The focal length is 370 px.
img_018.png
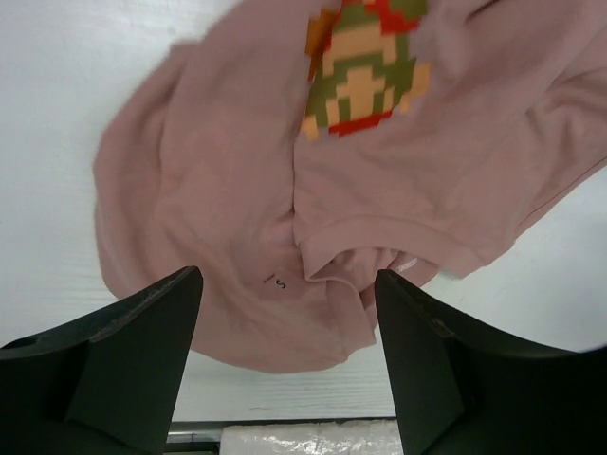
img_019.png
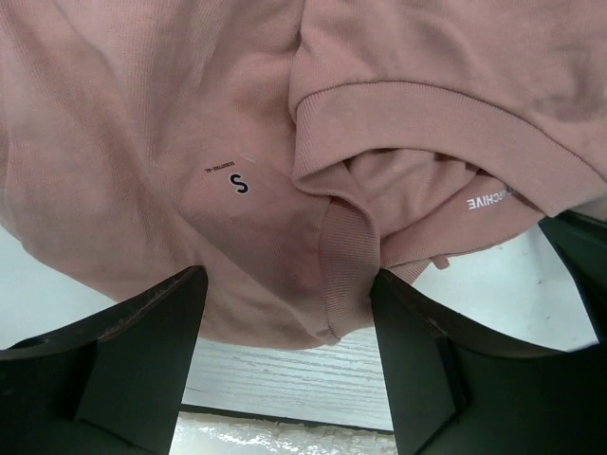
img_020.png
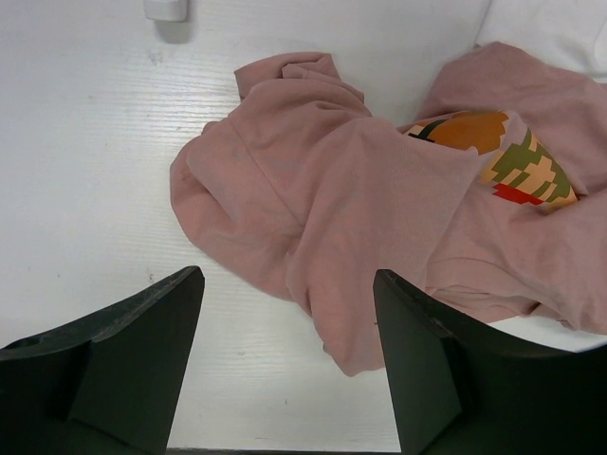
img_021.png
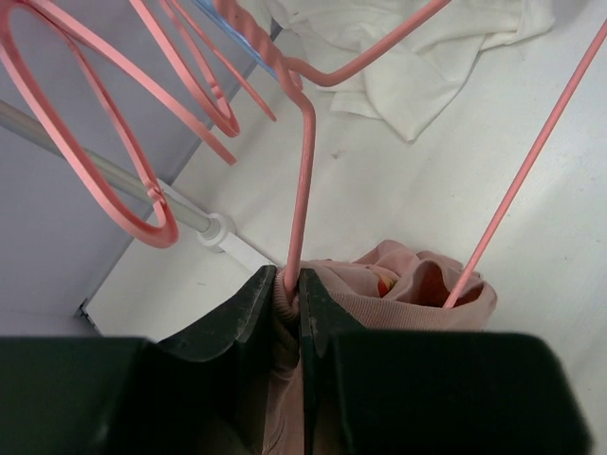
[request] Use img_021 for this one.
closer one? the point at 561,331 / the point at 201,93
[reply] The point at 201,93
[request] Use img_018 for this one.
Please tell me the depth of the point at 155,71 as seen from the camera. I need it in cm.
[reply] 20.8 cm
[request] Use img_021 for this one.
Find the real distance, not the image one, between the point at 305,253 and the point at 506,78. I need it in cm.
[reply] 35.5 cm
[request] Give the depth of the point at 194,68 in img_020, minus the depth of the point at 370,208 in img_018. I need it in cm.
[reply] 6.8 cm
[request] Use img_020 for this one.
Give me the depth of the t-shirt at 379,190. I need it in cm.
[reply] 22.0 cm
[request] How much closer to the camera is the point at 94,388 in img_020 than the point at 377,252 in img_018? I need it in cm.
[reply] 17.4 cm
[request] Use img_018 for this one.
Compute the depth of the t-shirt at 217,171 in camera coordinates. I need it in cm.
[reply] 20.7 cm
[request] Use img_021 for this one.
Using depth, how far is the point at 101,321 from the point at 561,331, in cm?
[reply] 70.2 cm
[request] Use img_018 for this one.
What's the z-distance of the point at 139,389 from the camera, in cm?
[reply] 9.6 cm
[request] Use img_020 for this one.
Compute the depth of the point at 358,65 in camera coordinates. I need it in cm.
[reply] 31.1 cm
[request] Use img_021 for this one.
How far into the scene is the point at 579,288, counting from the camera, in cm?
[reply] 38.7 cm
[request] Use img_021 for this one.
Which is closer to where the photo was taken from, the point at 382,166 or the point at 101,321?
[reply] The point at 382,166
